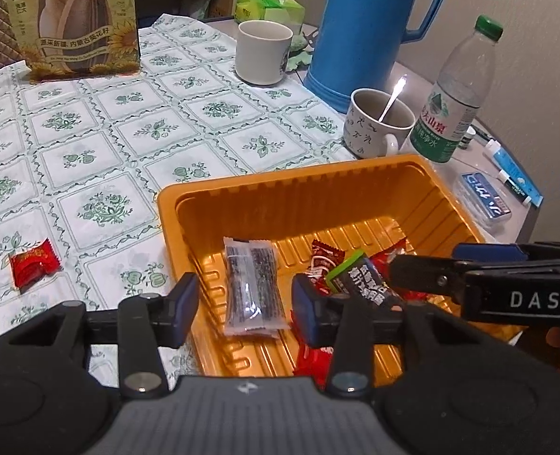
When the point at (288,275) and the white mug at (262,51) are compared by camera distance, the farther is the white mug at (262,51).
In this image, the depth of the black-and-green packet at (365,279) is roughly 290 millimeters.
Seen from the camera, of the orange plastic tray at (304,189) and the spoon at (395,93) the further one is the spoon.
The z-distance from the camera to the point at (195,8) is 1148 millimeters.
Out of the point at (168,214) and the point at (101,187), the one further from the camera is the point at (101,187).
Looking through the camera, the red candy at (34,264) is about 242 millimeters away.
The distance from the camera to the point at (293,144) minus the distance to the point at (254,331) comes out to 178 millimeters.
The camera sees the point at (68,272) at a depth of 262 millimeters.
